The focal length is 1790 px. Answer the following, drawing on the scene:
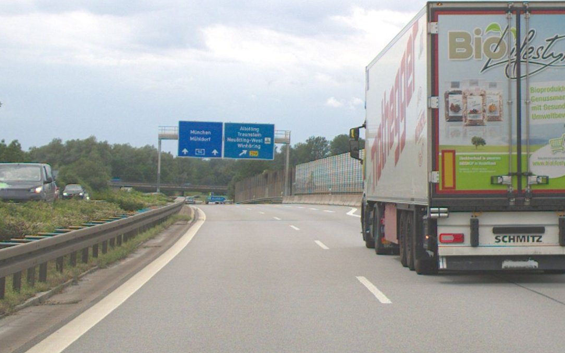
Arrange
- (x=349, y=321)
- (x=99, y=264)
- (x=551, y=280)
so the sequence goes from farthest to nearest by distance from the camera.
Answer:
(x=99, y=264)
(x=551, y=280)
(x=349, y=321)

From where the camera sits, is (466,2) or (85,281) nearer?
(466,2)

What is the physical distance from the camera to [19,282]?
2082cm

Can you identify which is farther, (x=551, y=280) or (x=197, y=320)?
(x=551, y=280)

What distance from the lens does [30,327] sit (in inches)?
736

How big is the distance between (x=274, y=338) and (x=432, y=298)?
5.62 m

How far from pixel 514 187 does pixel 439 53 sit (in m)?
2.74

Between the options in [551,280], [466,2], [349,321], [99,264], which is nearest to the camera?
[349,321]

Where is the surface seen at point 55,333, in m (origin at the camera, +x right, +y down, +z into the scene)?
(-2.22, 1.52, 17.52)

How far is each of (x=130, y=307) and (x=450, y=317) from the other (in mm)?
4160

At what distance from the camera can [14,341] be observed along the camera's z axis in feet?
55.4

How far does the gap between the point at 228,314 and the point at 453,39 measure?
6.14 meters

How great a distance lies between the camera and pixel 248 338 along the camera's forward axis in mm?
16934

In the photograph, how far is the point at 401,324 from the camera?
60.5 ft

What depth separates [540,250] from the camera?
24405mm

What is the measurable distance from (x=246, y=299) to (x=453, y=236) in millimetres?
3459

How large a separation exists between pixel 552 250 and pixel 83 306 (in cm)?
680

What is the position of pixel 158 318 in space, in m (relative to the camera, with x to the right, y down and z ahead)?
(-1.33, 1.52, 19.34)

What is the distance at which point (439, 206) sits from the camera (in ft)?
88.2

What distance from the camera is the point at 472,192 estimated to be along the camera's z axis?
24.4m

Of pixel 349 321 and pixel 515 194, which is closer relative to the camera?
pixel 349 321

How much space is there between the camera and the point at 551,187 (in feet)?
80.3

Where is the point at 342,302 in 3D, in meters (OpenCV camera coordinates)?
(0.74, 1.53, 21.90)
